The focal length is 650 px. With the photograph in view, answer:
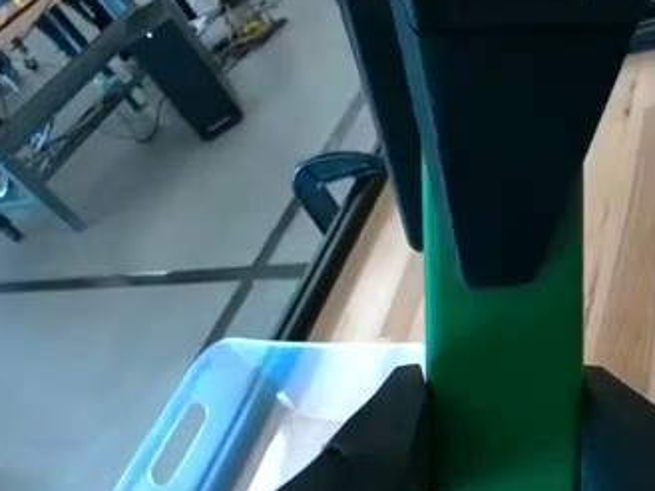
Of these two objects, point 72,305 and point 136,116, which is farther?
point 136,116

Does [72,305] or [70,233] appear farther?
[70,233]

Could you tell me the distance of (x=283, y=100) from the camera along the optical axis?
3662 mm

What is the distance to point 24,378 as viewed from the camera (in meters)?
2.843

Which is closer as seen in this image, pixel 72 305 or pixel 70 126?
pixel 72 305

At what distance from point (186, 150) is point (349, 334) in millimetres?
3487

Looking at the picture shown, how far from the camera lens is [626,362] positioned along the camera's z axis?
1.182ft

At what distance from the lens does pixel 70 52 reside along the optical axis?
4.108 m

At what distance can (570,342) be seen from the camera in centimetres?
9.1

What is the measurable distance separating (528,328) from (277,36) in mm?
4652

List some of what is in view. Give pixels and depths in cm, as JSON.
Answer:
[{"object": "bar", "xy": [498, 424], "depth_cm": 9.3}]

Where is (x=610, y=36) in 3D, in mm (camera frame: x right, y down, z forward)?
(30, -22, 66)

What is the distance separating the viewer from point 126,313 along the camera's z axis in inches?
110.72

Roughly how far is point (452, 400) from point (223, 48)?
480.8 cm

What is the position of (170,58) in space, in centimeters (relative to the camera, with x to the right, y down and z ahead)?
(-78.4, -95.9, 359.5)

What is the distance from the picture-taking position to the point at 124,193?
383.7 centimetres

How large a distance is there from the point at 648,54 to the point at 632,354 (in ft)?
1.126

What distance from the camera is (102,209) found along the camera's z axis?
12.563 ft
